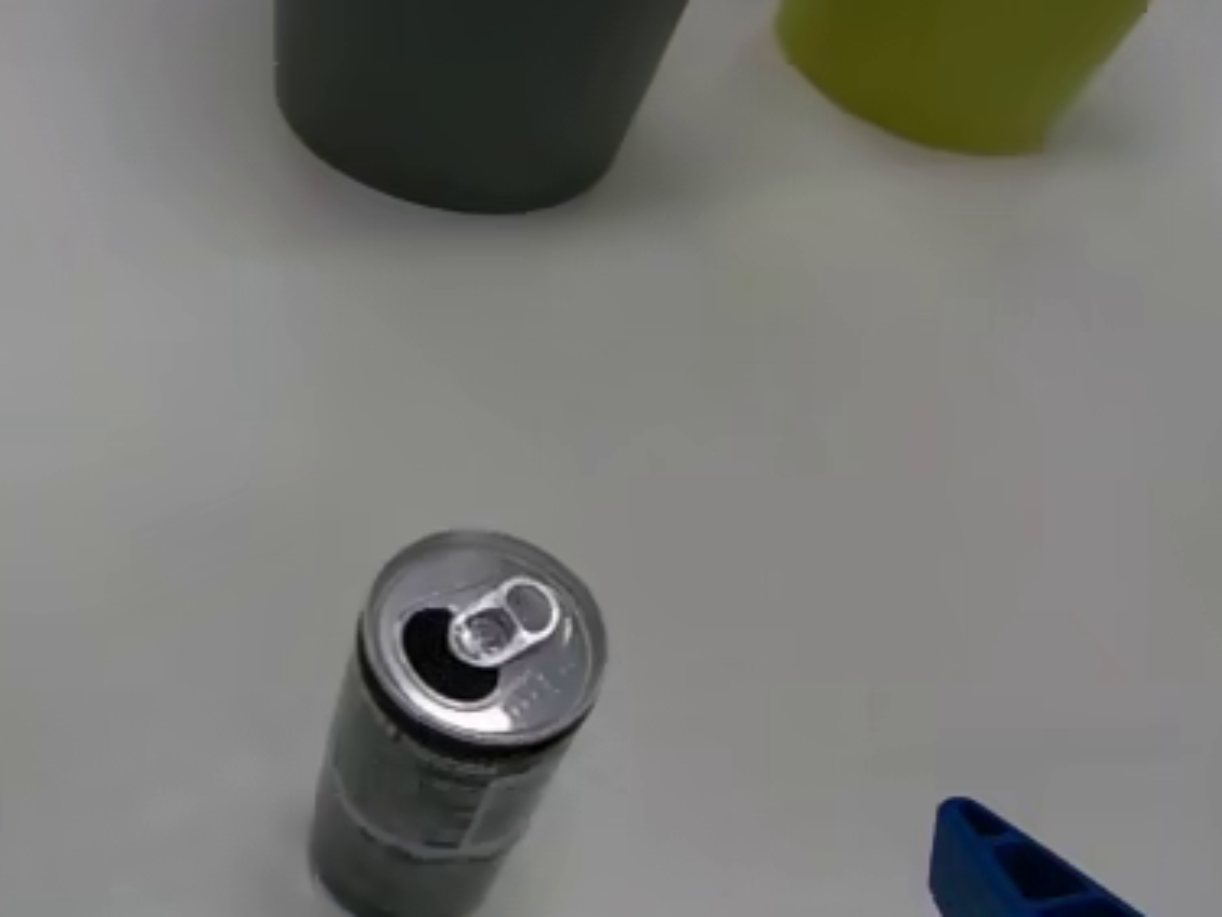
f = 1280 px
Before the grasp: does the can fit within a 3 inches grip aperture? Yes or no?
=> Yes.
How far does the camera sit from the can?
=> That's 10.1 inches.
